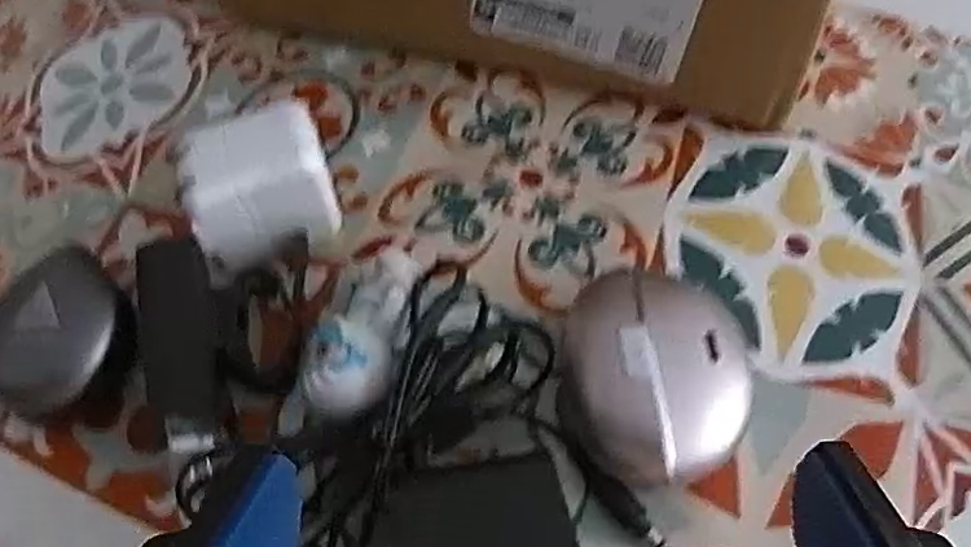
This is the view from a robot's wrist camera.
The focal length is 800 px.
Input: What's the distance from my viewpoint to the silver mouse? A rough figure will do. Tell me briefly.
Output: 197 mm.
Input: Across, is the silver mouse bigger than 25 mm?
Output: yes
